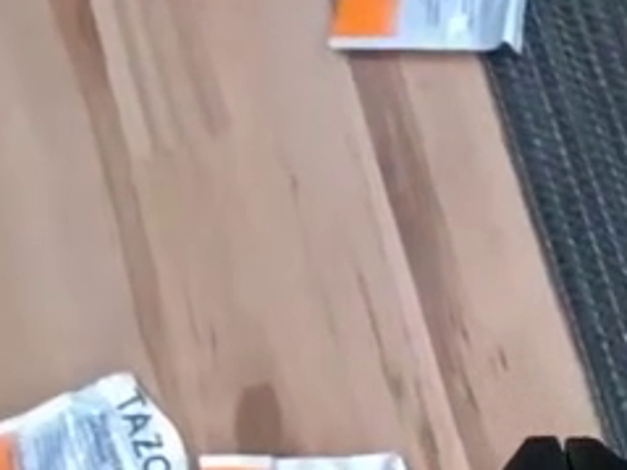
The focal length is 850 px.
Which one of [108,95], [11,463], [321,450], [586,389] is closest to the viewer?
[586,389]

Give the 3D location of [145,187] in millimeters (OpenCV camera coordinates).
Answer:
(-58, -16, 331)

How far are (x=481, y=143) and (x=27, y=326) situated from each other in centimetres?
17.7

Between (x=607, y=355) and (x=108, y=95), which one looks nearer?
(x=607, y=355)

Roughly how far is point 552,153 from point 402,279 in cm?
6.7

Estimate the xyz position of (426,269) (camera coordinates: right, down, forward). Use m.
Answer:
(0.039, 0.012, 0.291)

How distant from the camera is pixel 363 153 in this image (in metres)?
0.308

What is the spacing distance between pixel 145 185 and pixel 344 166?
75 mm

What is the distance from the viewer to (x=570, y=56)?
0.962 feet

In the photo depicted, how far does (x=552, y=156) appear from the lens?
0.940 feet

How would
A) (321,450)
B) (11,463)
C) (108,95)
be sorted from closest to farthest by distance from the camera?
(321,450)
(11,463)
(108,95)

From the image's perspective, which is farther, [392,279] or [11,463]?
[11,463]

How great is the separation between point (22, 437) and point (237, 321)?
0.086 m

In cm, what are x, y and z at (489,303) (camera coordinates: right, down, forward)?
(5.9, 2.3, 28.1)

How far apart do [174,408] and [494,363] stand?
0.113 meters

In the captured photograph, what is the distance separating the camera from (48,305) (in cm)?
33.2

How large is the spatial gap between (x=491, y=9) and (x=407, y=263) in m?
0.094

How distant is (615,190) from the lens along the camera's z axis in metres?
0.277

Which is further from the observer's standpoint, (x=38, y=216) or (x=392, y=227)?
(x=38, y=216)

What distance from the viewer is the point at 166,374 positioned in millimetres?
311

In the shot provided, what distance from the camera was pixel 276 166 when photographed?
0.317m

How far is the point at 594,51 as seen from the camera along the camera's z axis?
0.954ft

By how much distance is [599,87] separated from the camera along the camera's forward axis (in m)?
0.287
